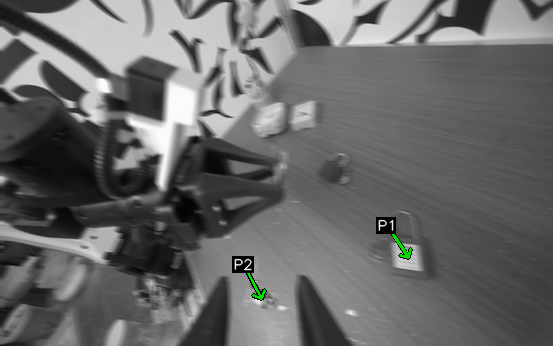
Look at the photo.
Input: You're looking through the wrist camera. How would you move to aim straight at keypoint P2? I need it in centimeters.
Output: It needs 0.3 centimeters left and 23.6 centimeters down.
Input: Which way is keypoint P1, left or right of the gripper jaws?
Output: Should be right.
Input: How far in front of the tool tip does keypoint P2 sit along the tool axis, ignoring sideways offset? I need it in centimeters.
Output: Around 14.5 centimeters forward.
